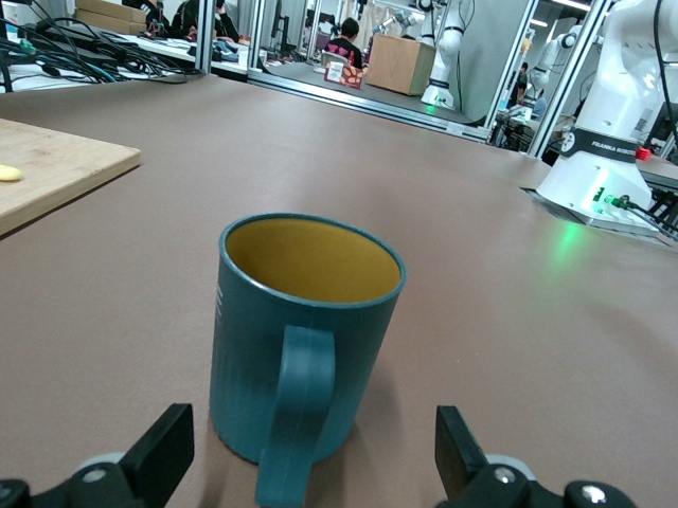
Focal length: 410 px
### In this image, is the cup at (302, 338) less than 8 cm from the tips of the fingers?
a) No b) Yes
b

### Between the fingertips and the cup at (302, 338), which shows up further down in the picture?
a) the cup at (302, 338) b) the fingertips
b

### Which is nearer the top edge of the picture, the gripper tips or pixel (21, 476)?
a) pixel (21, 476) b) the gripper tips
b

